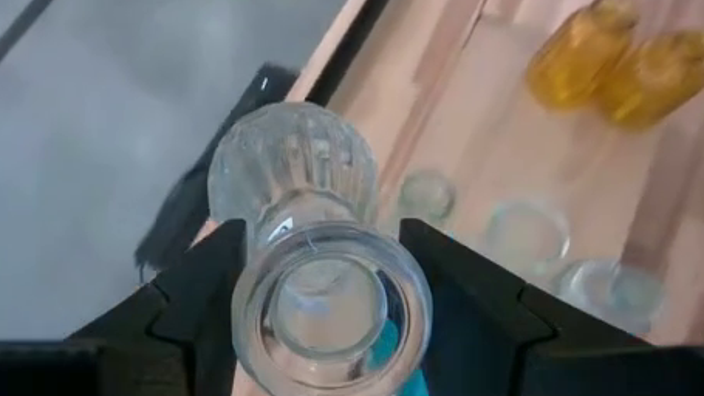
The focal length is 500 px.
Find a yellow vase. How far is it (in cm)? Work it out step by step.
Pixel: (584, 50)
Endpoints: (558, 30), (608, 68)
Apparent size = sqrt((608 - 558)**2 + (68 - 30)**2) = 63 px
True size ~ 5.3 cm
Distance from the camera = focal length * true size / apparent size = 500 * 5.3 / 63 = 42.1 cm
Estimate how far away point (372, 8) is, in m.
0.598
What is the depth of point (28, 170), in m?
1.539
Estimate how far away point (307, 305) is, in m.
0.087
